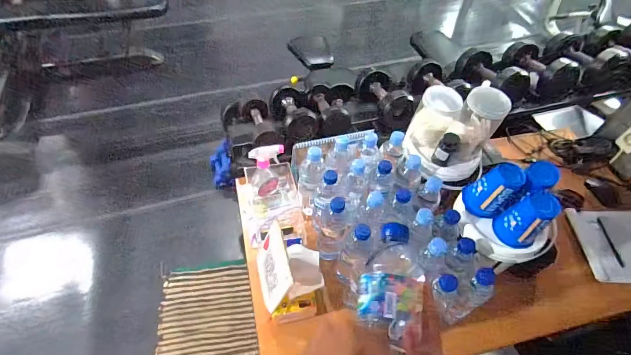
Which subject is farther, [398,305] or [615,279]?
[615,279]

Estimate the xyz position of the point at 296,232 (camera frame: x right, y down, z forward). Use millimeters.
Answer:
(-51, 151, 948)

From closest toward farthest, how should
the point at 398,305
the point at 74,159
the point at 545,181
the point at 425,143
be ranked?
the point at 398,305 < the point at 545,181 < the point at 425,143 < the point at 74,159

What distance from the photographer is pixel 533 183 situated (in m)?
0.724

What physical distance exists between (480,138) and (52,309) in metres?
1.926

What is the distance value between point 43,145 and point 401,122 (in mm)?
2173

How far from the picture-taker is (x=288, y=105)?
3.703ft

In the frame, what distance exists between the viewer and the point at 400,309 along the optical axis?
0.334m

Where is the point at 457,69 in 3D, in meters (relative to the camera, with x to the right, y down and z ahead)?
(0.600, -0.456, 1.480)

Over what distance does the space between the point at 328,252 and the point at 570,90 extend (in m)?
1.270

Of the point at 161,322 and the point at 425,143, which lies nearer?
the point at 425,143

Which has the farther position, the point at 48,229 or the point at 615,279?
the point at 48,229

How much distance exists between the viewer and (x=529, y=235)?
2.377 ft

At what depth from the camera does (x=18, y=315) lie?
1537 mm

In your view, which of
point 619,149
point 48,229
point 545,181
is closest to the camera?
point 545,181

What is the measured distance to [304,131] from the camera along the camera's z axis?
103.9cm

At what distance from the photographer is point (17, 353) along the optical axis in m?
1.486

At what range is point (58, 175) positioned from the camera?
2.171 meters

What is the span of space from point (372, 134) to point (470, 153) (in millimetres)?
251

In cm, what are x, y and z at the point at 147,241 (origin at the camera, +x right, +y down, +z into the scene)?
(-95.8, 36.4, 196.1)

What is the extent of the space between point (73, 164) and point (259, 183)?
6.287 feet

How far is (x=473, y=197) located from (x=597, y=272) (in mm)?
531

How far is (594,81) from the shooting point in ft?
4.668
